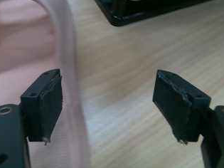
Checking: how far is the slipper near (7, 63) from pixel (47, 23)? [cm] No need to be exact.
6 cm

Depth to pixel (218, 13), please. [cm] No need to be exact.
25 cm

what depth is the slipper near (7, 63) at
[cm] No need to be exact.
16 cm

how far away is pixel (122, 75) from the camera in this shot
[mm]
178 mm

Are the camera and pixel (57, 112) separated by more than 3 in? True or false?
True

